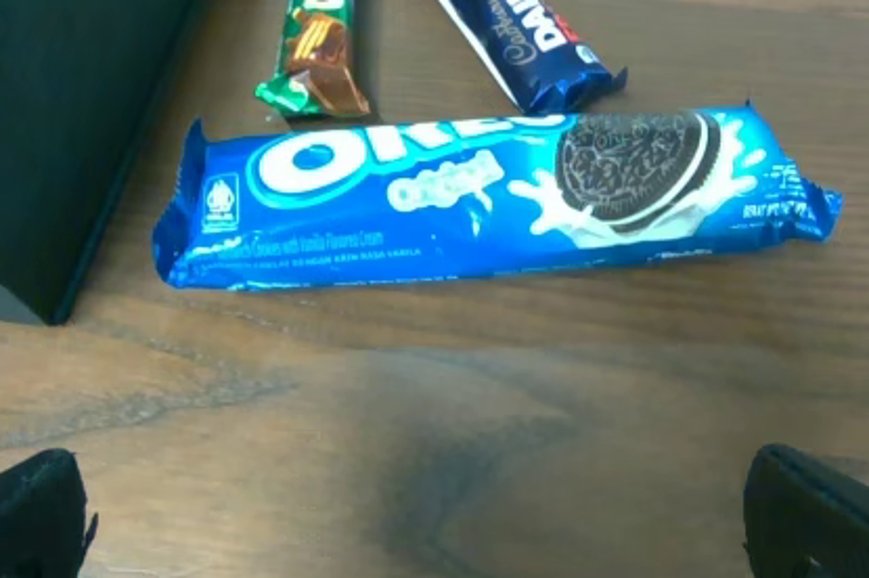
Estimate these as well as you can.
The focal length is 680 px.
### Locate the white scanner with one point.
Can't see any white scanner.

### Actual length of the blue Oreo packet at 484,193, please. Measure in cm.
18.0 centimeters.

